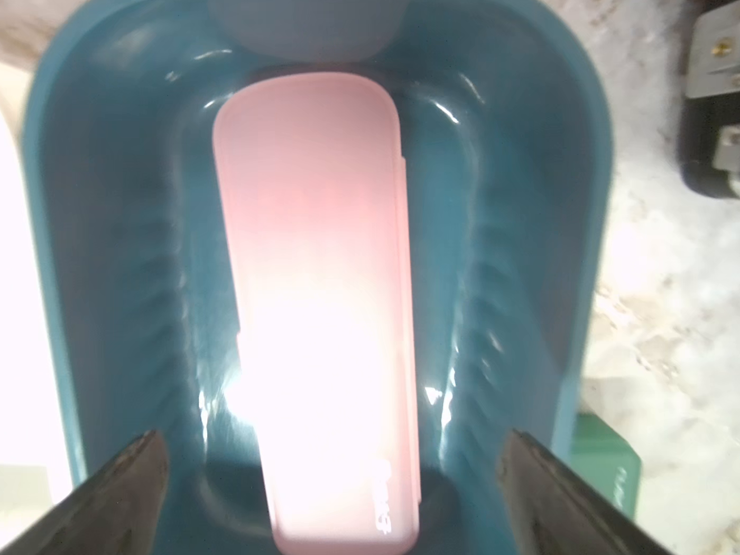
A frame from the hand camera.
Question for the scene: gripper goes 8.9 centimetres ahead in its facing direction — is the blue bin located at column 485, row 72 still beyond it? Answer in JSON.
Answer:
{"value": false}
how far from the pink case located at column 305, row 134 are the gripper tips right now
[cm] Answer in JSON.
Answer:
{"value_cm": 10.0}
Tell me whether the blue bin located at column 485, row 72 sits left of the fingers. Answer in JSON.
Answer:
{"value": false}
